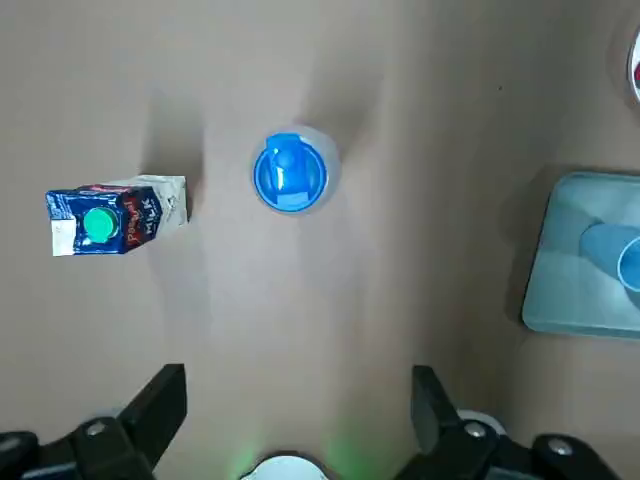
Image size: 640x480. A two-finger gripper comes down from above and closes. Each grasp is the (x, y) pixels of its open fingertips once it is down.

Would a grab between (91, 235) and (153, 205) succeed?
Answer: No

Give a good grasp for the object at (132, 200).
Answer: [[103, 181], [104, 256]]

